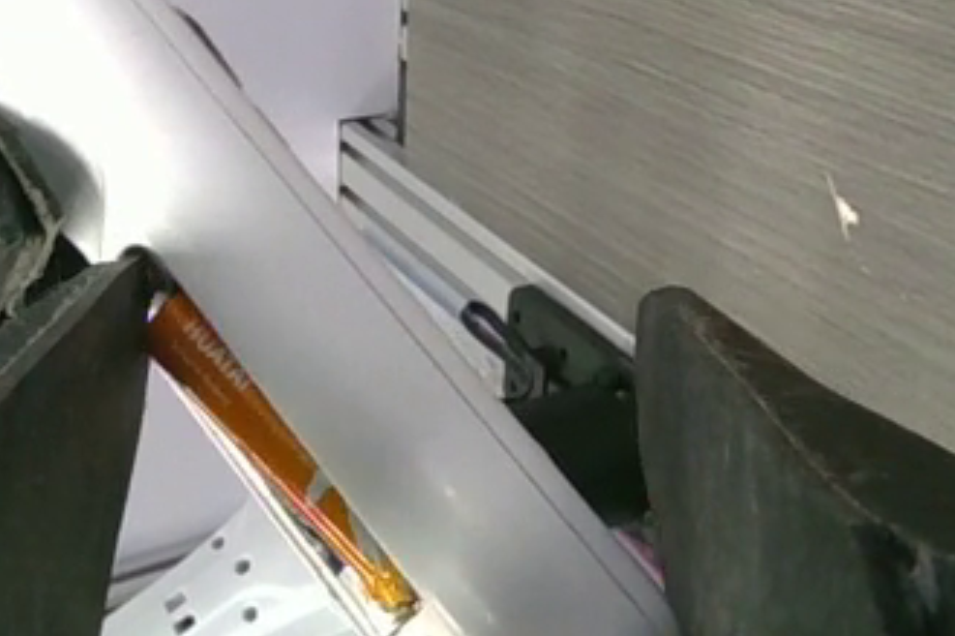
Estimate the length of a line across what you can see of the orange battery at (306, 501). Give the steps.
Actual size ~ 4.2 cm
Endpoints: (160, 312), (391, 610)
Apparent size = sqrt((391 - 160)**2 + (610 - 312)**2) = 377 px
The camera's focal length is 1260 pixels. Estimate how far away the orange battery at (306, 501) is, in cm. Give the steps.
Depth = focal length * actual size / apparent size = 1260 * 4.2 / 377 = 14.0 cm
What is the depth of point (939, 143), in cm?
38.8
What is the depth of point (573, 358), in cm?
57.5
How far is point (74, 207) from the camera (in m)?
0.153
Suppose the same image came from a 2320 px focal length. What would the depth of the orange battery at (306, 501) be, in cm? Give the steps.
Depth = focal length * actual size / apparent size = 2320 * 4.2 / 377 = 25.8 cm
